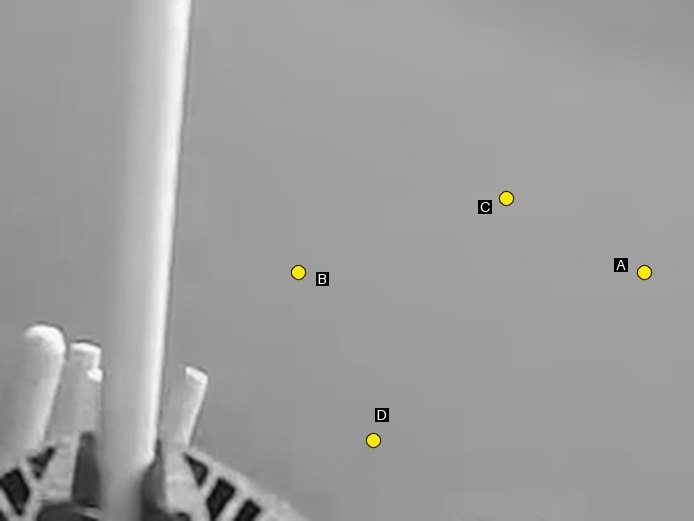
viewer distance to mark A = 36.8cm.
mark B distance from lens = 39.6cm.
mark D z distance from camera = 41.3cm.
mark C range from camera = 37.0cm.
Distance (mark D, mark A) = 10.7cm.
